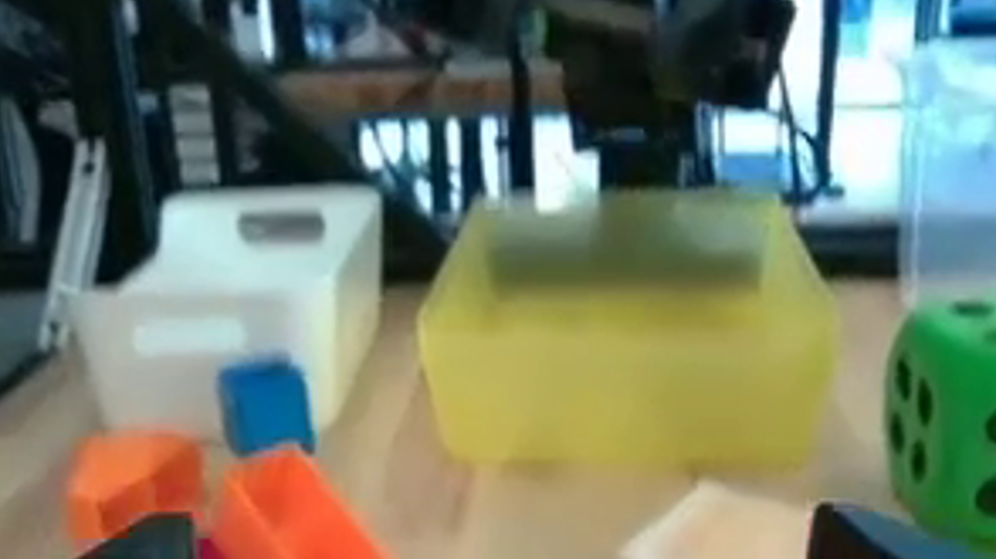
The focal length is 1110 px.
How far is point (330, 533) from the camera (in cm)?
38.2
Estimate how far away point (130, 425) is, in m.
0.571
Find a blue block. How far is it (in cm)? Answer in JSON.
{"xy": [265, 384], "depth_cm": 46.8}
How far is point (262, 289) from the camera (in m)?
0.507
